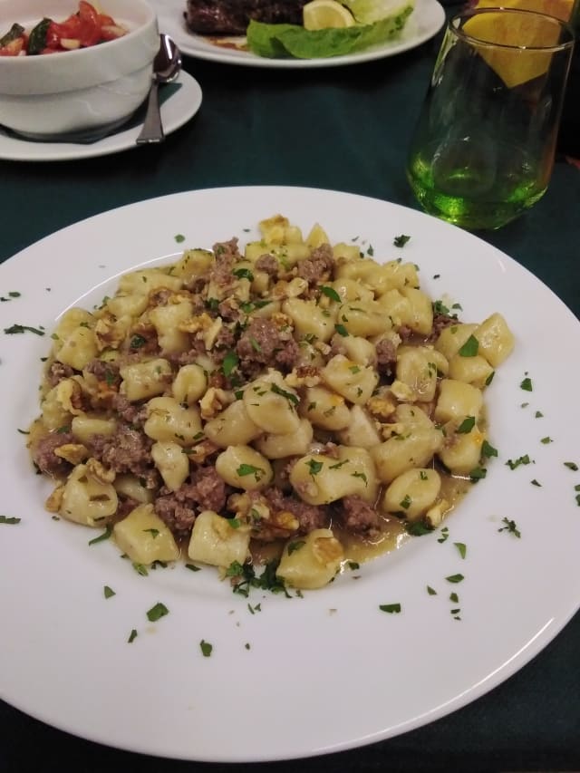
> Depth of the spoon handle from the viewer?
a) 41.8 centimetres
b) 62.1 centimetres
b) 62.1 centimetres
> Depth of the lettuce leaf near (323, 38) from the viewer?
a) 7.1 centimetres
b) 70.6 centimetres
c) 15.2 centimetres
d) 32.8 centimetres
b) 70.6 centimetres
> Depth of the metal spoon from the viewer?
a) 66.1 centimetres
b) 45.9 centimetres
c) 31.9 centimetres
a) 66.1 centimetres
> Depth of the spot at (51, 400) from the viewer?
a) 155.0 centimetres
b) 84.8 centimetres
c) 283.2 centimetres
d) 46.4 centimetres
d) 46.4 centimetres
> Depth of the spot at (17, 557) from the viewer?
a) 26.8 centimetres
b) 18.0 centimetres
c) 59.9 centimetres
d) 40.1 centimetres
d) 40.1 centimetres
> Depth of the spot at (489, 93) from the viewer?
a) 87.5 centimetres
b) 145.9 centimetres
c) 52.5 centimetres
c) 52.5 centimetres
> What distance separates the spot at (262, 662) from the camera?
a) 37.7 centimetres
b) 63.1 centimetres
a) 37.7 centimetres
